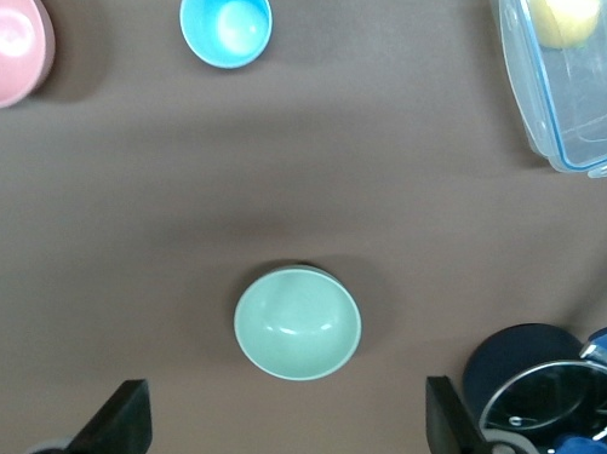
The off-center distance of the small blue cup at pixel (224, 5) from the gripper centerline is 7.9 cm to the left.
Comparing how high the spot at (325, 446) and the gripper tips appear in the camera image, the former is lower.
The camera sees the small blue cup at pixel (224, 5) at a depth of 45.2 cm.
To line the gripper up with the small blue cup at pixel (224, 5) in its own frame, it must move 22.5 cm up.
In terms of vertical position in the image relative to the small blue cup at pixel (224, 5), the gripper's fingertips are further down.
